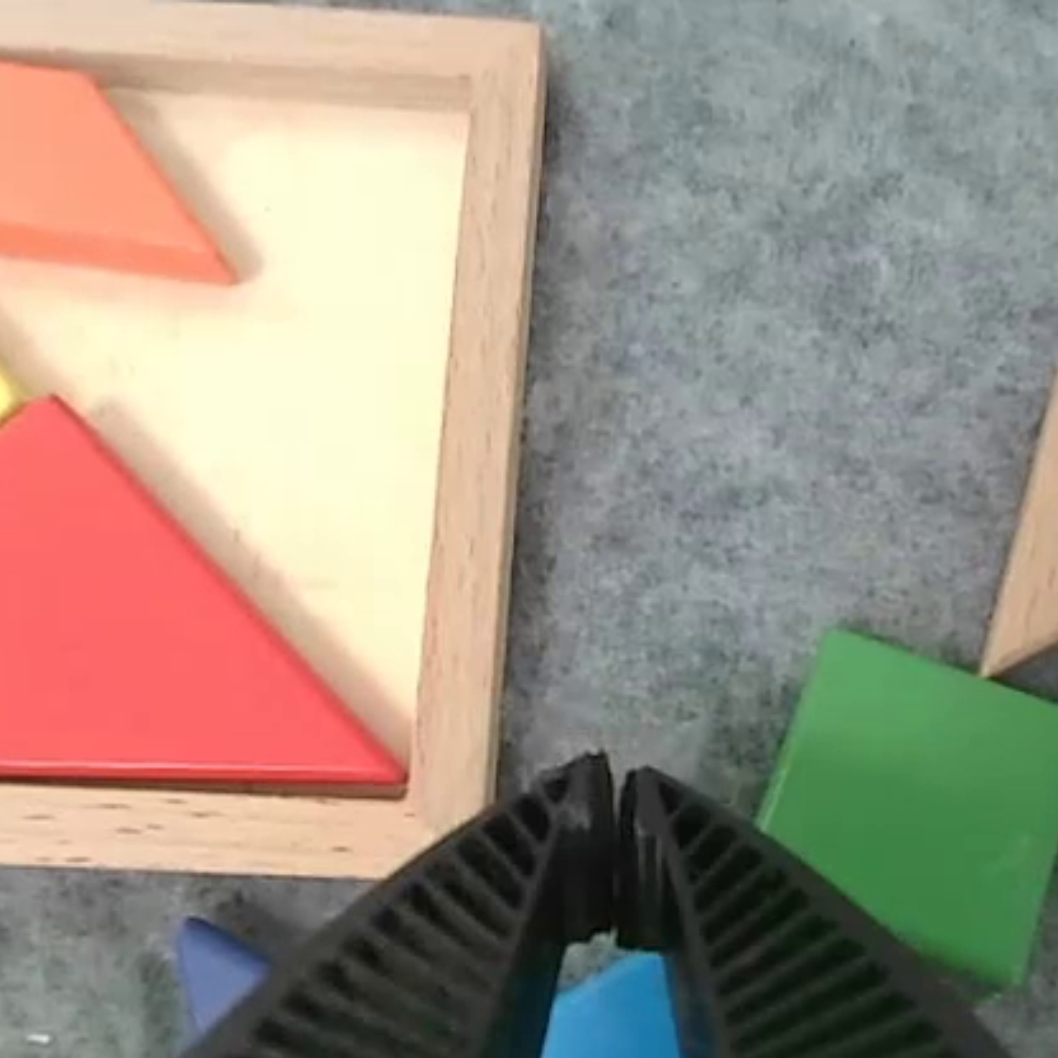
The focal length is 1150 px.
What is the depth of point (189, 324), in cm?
16.4
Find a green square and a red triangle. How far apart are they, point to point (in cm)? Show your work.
Green square: at (924, 776), depth: about 14.5 cm
Red triangle: at (54, 637), depth: about 14.5 cm
Difference across the image: about 11.0 cm
Depth difference = 14.5 - 14.5 = 0.0 cm
Straight-line distance = sqrt(difference across the image^2 + depth difference^2) = sqrt(11.0^2 + 0.0^2) = 11.0 cm
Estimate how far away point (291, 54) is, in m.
0.169
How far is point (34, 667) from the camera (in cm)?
14.4
